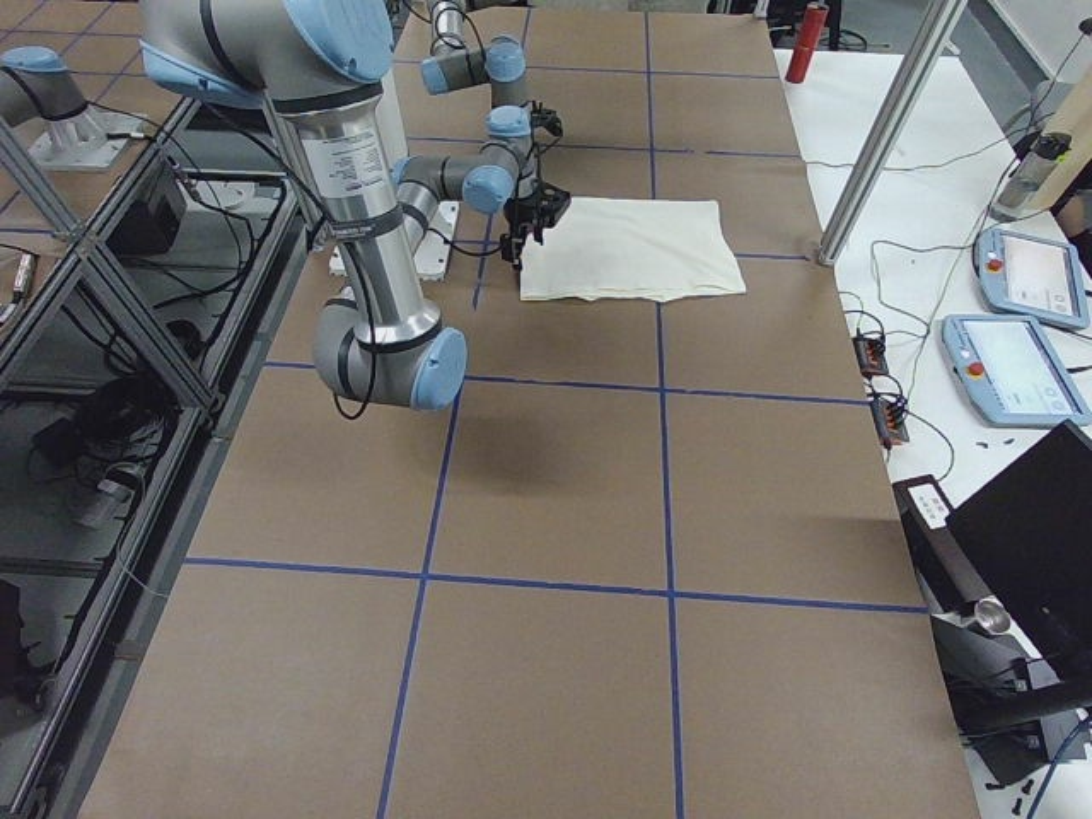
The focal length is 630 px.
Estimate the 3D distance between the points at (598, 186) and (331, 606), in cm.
116.0
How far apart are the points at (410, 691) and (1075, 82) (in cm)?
199.5
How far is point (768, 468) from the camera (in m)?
1.14
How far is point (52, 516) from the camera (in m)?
1.87
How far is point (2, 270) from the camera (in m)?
1.44
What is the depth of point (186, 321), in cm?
227.3
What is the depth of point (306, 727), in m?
0.90
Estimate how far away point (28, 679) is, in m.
1.57
